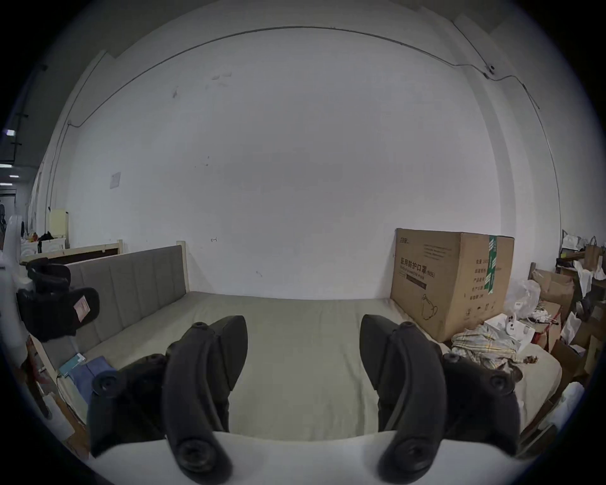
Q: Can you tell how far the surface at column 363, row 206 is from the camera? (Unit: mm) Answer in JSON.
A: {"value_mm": 1112}
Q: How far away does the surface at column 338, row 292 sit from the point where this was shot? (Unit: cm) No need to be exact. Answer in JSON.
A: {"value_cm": 116}
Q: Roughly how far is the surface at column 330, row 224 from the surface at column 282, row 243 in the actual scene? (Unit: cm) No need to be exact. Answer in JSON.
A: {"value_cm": 32}
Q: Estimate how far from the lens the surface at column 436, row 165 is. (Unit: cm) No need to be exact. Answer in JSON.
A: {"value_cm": 104}
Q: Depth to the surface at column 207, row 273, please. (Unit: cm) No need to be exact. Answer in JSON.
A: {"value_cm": 116}
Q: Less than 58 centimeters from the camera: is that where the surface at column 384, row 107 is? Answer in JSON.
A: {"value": false}
